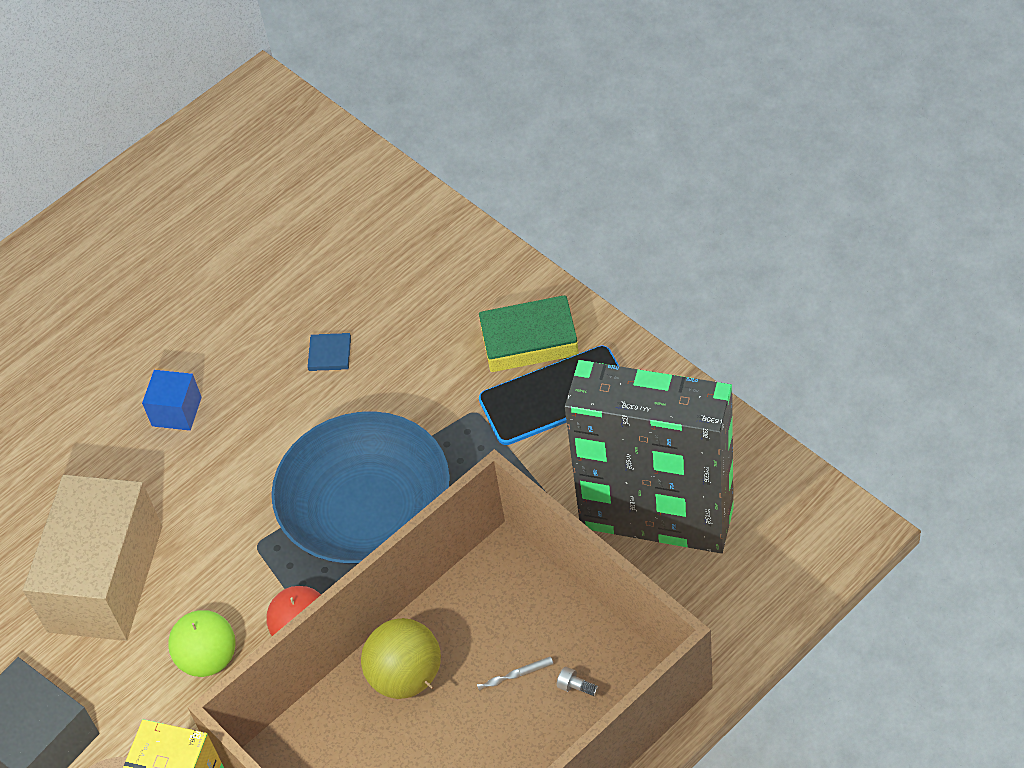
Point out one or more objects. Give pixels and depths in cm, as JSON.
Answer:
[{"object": "cube", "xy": [172, 400], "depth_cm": 223.0}]

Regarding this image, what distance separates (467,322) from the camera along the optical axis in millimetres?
2312

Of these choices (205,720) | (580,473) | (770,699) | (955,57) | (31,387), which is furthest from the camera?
(955,57)

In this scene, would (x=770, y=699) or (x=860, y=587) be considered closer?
(x=860, y=587)

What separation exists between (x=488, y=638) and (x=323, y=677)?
0.172 meters

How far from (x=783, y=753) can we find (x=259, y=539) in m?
0.963

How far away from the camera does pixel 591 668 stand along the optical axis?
203.8 centimetres

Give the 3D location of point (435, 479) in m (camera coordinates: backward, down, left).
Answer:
(-2.162, 0.101, 0.081)

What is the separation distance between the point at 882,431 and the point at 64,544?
1.436 meters

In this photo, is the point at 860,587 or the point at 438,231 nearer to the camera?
the point at 860,587

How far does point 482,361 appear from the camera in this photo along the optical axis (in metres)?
2.278

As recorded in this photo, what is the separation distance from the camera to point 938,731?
9.173 ft

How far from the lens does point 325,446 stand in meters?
2.199

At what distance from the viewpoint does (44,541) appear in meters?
2.086

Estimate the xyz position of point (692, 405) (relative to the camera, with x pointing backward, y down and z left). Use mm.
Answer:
(-1942, 21, -172)

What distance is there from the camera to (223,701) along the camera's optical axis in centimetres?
194.5

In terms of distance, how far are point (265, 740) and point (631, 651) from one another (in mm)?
376

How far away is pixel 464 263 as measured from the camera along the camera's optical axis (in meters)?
2.363
